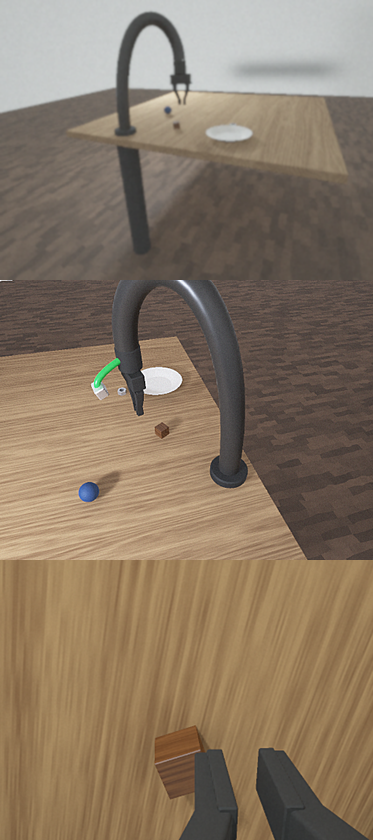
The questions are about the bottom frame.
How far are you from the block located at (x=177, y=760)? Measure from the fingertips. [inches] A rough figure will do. about 3 in
